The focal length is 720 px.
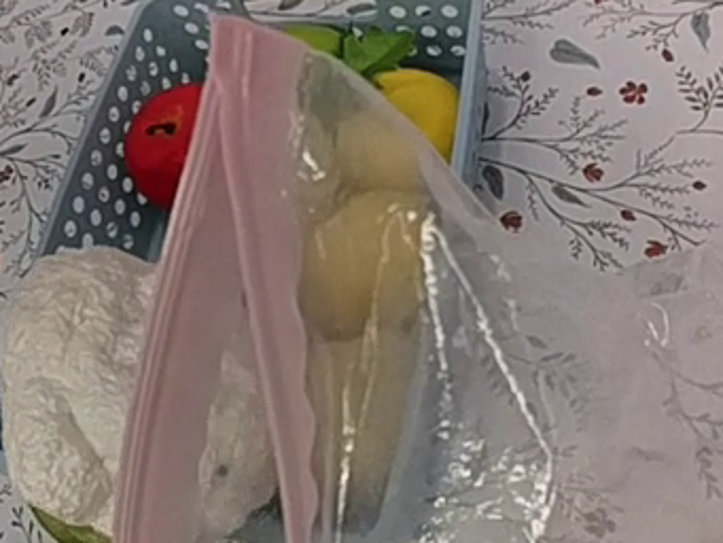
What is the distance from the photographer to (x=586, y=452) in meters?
0.316

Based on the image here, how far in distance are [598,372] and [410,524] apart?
114 millimetres

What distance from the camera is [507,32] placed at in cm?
43.1

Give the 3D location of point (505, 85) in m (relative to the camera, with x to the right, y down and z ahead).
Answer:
(0.086, -0.110, 0.415)

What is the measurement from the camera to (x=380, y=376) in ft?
1.004

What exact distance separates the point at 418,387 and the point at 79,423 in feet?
0.530

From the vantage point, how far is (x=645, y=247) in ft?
1.153

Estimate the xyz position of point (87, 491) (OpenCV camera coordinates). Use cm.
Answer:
(-7.9, 6.3, 19.2)

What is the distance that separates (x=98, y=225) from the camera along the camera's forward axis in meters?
0.387

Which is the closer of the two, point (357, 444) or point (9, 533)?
point (357, 444)

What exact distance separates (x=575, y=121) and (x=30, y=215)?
14.53 inches

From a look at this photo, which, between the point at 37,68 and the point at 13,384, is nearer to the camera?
the point at 13,384

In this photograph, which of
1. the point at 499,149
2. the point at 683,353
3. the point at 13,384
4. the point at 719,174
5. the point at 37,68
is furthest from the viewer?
the point at 37,68

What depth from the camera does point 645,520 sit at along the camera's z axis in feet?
0.973

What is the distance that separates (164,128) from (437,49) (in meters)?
0.156

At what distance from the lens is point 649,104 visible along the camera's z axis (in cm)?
38.5

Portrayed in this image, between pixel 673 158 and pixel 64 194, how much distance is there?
32.7cm

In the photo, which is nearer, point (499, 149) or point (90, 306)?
point (90, 306)

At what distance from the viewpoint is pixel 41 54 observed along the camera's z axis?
0.557 m

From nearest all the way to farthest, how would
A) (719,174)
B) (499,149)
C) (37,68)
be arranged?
(719,174) → (499,149) → (37,68)

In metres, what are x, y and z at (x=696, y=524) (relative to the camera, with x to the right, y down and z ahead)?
(0.153, 0.111, 0.289)

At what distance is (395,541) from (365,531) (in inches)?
0.66

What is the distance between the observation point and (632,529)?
0.972 ft
